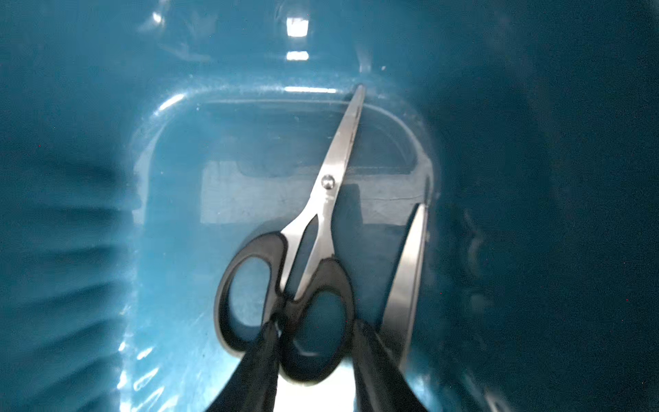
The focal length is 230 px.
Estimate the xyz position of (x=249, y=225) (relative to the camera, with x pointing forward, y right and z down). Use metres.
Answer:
(0.095, -0.029, 0.009)

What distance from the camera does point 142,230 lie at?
10.1cm

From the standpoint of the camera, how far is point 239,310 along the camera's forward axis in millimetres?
98

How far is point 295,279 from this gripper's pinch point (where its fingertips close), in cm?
2.4

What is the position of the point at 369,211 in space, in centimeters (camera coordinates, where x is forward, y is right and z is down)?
(9.3, 2.0, 0.3)

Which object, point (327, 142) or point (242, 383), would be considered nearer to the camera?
point (242, 383)

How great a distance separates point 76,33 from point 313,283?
104 mm

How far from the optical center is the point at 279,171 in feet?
0.30

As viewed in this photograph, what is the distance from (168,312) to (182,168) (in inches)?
2.36

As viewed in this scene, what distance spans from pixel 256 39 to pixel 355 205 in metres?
0.07

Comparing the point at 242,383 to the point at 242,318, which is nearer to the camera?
the point at 242,383

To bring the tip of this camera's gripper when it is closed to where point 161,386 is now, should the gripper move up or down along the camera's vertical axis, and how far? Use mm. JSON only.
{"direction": "down", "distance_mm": 28}

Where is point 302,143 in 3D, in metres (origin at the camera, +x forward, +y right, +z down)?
(0.094, -0.007, -0.022)

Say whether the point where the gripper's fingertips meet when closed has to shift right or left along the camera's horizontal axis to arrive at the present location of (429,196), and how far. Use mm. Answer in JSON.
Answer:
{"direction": "right", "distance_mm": 42}

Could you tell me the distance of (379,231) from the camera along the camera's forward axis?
0.305 ft

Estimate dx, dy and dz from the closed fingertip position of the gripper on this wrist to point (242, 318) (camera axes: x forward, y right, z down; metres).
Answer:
(0.003, -0.033, -0.005)

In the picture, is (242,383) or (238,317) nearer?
(242,383)

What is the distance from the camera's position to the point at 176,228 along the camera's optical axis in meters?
0.10

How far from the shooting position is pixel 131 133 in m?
0.10

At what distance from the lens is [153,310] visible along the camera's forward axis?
0.10 m

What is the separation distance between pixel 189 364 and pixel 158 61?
0.382ft

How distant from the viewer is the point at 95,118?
3.23 inches

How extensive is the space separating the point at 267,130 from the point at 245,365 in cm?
7.8

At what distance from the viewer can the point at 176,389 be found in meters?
0.10
